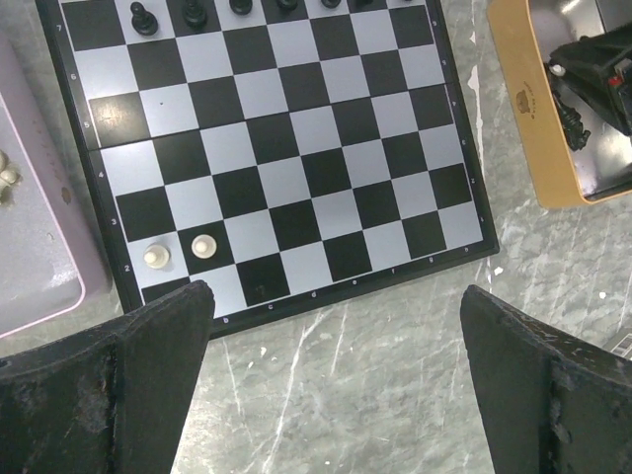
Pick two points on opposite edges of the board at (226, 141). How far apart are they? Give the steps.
Actual size ≈ 27.8 cm
Edge pixels: (87, 178), (456, 82)
Size in the image = sqrt((456 - 87)^2 + (178 - 82)^2) = 381 px
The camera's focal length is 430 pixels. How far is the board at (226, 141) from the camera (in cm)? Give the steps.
Distance = focal length * actual size / size in the image = 430 * 27.8 / 381 = 31.4 cm
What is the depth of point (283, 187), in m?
0.306
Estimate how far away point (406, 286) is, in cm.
34.6
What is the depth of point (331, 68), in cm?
31.5
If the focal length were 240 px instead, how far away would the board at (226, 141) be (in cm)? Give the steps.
Distance = focal length * actual size / size in the image = 240 * 27.8 / 381 = 17.5 cm
